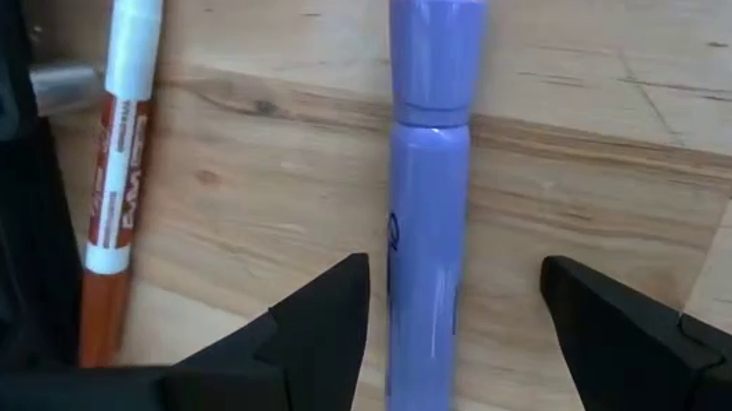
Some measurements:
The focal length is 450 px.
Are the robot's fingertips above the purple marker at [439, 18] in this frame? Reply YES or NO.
NO
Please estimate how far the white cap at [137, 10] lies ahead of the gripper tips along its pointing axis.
0.015 meters
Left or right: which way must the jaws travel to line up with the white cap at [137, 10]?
Left
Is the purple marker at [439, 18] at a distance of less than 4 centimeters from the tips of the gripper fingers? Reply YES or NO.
NO
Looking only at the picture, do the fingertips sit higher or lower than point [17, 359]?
Higher
